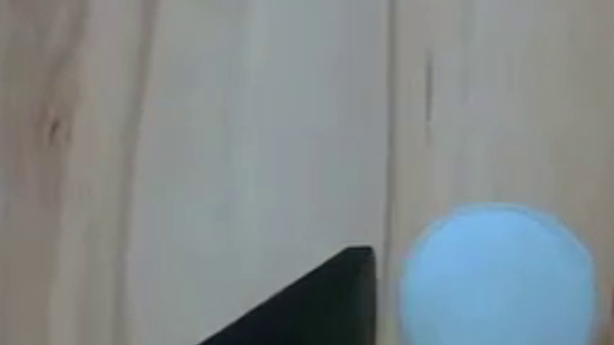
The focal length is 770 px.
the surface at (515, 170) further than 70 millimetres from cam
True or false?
True.
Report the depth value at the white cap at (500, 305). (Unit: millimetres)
96 millimetres.
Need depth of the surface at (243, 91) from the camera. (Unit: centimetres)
18.8 centimetres.
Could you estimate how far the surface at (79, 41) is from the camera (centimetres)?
20.7 centimetres.
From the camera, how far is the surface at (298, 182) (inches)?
7.0 inches.
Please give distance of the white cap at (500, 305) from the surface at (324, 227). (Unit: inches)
3.1 inches.
